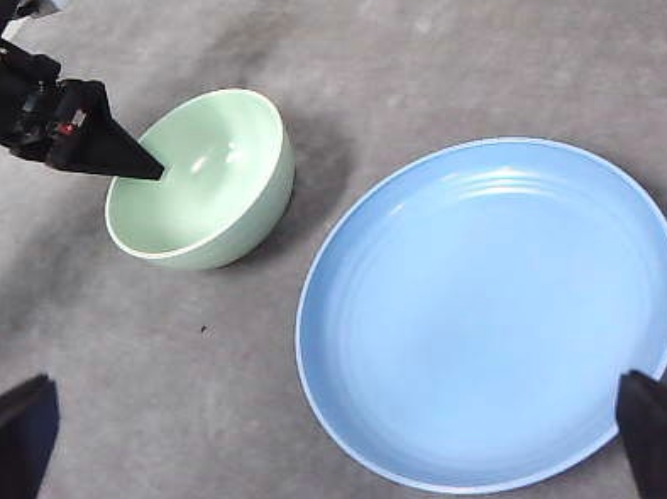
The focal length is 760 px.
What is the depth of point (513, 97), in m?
0.48
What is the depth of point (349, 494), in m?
0.38
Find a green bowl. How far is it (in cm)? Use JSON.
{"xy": [219, 198], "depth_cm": 54.1}
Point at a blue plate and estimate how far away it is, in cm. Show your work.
Position in the image: (486, 291)
Edges: (368, 467), (606, 161)
Apparent size = √((606 − 368)² + (467 − 161)²) = 388 px
Actual size ≈ 19.4 cm
Distance from the camera = focal length × actual size / apparent size = 760 × 19.4 / 388 = 38.0 cm
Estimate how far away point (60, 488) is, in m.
0.46
